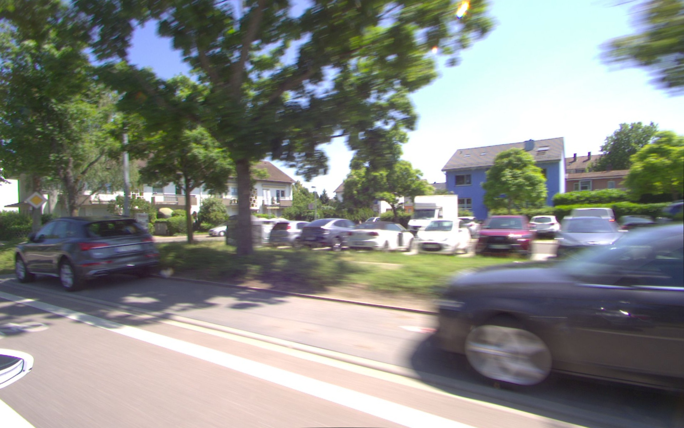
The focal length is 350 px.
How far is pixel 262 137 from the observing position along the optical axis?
8.20 meters

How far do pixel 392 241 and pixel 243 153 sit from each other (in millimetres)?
8245

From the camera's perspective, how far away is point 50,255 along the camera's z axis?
846 cm

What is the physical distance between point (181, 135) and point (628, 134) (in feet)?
266

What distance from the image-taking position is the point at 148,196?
127 ft

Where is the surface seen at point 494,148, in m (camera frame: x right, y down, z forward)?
(19.56, -8.96, 45.04)

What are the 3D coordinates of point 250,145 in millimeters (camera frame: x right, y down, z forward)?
(-2215, -1742, 8431)

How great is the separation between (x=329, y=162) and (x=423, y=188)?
19131 millimetres

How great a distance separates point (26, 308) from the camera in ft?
20.9

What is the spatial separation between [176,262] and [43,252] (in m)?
2.93

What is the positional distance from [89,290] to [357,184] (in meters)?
24.8

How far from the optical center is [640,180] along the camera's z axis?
23114 mm

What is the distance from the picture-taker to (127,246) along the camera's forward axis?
8.28 metres

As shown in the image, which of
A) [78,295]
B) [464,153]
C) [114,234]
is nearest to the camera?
[78,295]

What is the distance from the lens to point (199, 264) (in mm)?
9631

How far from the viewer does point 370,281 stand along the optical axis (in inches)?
270

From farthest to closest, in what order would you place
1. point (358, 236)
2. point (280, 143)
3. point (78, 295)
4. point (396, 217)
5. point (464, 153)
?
point (464, 153) → point (396, 217) → point (358, 236) → point (280, 143) → point (78, 295)

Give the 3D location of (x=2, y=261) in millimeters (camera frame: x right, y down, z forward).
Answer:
(-11391, 1319, 11726)

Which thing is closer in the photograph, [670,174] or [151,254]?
[151,254]

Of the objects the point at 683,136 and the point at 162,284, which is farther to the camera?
the point at 683,136

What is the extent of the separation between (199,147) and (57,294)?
11462 mm

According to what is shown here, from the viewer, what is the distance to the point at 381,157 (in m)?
13.5

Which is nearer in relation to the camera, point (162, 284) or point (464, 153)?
point (162, 284)
